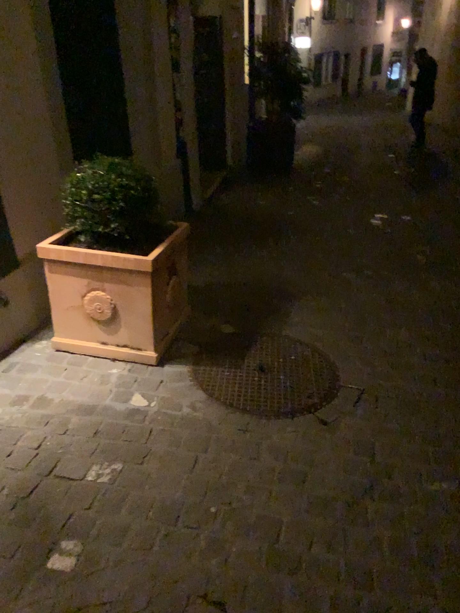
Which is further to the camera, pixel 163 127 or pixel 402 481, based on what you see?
pixel 163 127

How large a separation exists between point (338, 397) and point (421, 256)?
6.70 feet

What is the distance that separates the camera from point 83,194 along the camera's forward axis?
2254 mm

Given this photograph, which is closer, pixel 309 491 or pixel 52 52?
pixel 309 491

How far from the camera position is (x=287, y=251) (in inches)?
156

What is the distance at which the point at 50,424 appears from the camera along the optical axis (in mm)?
2047

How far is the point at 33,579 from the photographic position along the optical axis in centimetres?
143

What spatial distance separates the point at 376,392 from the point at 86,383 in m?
1.31

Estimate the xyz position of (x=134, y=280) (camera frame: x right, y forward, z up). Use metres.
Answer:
(-0.44, 2.32, 0.09)

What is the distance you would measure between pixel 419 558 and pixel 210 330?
1.56m

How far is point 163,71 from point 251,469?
3323mm

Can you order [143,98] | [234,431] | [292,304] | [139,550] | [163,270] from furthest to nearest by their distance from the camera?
[143,98]
[292,304]
[163,270]
[234,431]
[139,550]

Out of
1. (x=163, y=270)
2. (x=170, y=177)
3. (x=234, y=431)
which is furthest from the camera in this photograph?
(x=170, y=177)

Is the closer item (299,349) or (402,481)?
(402,481)

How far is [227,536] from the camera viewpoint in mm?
1573

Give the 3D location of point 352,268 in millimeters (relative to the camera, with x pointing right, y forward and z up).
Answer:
(887, 3643, 228)

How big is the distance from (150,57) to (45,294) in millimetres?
2296

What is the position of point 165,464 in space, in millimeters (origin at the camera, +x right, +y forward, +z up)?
(-233, 1849, -602)

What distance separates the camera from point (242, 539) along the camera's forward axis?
5.13ft

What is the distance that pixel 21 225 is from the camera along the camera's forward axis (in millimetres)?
2580

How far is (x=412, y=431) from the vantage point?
6.70 feet

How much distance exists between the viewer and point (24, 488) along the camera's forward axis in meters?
1.74

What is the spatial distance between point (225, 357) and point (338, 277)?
49.8 inches
